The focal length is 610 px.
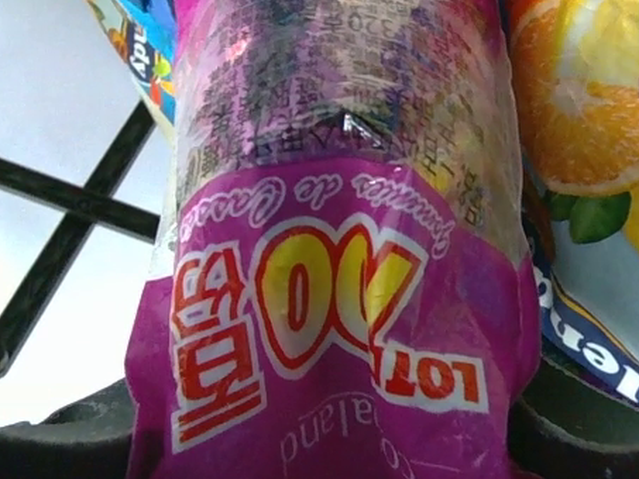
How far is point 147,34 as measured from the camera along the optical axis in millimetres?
368

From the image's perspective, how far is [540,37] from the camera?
0.364 ft

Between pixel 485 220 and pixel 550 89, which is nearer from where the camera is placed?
pixel 485 220

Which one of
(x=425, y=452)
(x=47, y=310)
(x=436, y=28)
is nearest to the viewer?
(x=425, y=452)

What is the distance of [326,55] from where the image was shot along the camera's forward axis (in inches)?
3.34

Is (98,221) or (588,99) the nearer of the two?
(588,99)

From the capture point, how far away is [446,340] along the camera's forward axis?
7.2 centimetres

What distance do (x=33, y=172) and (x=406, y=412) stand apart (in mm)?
570

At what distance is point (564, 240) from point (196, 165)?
0.078 m

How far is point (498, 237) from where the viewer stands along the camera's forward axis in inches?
3.37

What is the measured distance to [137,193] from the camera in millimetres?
580

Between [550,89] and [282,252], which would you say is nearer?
[282,252]

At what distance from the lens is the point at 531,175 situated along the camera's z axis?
0.126m

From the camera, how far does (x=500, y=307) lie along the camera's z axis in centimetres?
8.0

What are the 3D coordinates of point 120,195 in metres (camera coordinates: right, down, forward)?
(-0.181, -0.041, 0.576)

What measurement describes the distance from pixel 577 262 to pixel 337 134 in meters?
0.069

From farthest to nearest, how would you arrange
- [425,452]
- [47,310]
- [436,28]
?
[47,310] > [436,28] > [425,452]

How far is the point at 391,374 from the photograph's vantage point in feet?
0.229

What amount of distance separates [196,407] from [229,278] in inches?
0.57

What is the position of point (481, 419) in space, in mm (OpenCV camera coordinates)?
(18, 20, 68)

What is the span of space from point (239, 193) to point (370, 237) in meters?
0.017

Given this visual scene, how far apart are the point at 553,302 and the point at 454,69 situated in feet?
0.223

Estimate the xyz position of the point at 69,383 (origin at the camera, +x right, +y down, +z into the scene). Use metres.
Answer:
(-0.190, 0.111, 0.492)
